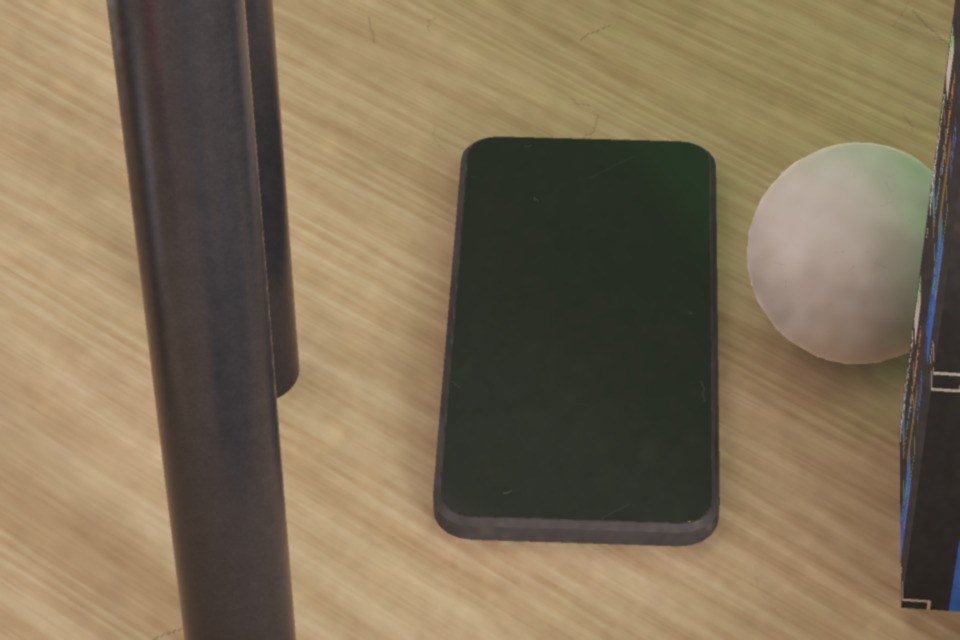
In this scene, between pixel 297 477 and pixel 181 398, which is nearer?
pixel 181 398

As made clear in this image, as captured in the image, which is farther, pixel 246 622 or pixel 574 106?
pixel 574 106

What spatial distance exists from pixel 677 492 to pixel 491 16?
20.5 centimetres

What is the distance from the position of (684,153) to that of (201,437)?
0.260m

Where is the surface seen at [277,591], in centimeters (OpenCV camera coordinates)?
(-4.4, 5.8, 63.5)

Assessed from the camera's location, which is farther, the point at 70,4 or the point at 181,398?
the point at 70,4

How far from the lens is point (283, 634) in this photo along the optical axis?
64.6cm

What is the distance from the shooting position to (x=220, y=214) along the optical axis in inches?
21.82

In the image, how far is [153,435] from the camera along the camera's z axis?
2.471 ft

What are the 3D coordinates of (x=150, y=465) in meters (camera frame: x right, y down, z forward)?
(-0.083, 0.037, 0.746)

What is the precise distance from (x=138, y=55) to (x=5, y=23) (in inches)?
14.12

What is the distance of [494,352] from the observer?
2.500 ft

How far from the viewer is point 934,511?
68.4 centimetres

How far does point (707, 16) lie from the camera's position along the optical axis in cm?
87.5

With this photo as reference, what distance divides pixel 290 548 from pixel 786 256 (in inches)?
5.64

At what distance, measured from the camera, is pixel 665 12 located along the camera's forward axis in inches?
34.49

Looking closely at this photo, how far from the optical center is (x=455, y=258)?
0.789 meters
